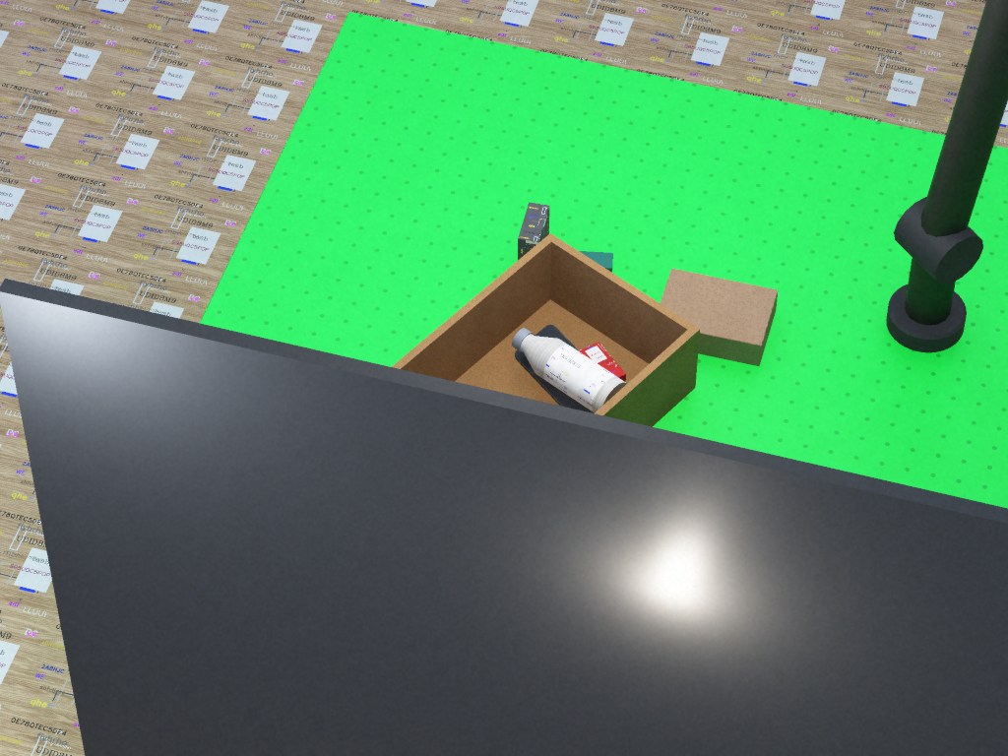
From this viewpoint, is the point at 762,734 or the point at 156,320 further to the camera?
the point at 762,734

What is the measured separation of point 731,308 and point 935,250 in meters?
0.300

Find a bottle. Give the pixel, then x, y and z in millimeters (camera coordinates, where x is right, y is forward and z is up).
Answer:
(568, 369), at (85, 4021, 11)

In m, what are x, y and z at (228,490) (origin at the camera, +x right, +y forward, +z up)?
(-0.323, 3.604, -0.132)

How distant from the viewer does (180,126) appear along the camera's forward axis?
17.602 feet

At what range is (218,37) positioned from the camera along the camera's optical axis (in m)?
5.510

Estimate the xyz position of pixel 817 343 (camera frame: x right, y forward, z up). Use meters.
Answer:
(0.427, 4.179, 0.048)

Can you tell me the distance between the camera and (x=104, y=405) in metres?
3.548

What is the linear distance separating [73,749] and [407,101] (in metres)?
1.074

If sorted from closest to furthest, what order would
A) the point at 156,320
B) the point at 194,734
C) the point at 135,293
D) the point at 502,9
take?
the point at 156,320 < the point at 194,734 < the point at 135,293 < the point at 502,9

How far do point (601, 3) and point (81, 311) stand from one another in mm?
2318

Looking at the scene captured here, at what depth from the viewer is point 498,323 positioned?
13.588 feet

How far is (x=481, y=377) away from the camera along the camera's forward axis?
13.567ft

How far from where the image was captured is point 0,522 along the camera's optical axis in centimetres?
480.2

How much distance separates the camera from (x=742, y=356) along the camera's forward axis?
4145 mm

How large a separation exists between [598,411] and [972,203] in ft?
1.838

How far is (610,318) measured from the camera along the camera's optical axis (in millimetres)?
4149

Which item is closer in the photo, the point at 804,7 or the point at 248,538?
the point at 248,538
